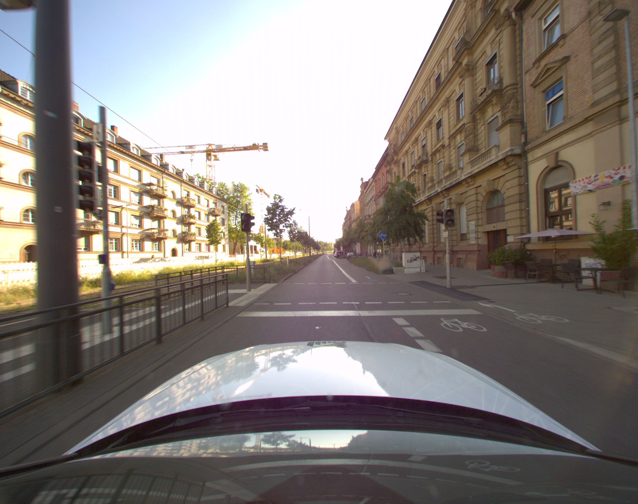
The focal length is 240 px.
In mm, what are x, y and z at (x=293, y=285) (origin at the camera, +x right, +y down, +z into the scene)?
(-1440, 1677, 11514)

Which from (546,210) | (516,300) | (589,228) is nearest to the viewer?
(516,300)

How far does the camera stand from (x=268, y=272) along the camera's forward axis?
1419 centimetres

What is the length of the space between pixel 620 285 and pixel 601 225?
7.80ft

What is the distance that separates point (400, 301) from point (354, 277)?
25.2ft

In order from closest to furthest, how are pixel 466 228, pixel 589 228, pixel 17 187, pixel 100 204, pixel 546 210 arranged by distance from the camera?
pixel 589 228, pixel 546 210, pixel 466 228, pixel 17 187, pixel 100 204

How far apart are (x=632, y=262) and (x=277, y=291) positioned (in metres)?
11.7

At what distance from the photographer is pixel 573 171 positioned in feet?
31.8

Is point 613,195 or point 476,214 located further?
point 476,214

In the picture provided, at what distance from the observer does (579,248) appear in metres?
9.60

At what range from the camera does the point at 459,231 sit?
1860 centimetres

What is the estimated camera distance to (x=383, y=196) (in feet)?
59.9

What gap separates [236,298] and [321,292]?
123 inches

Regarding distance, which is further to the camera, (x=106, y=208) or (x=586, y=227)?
(x=106, y=208)

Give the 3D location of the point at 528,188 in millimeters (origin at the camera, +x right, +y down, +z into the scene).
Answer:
(10226, -3069, 11900)

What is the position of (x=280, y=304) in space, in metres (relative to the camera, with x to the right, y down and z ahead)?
(-1.31, 1.62, 7.30)

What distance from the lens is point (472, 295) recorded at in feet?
26.4

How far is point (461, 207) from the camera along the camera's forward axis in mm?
18484

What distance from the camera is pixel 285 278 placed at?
1384 centimetres

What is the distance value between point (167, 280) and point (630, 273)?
571 inches

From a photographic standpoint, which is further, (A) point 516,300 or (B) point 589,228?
(B) point 589,228

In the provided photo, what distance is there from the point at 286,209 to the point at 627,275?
17.3m

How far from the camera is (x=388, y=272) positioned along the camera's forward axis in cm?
1690
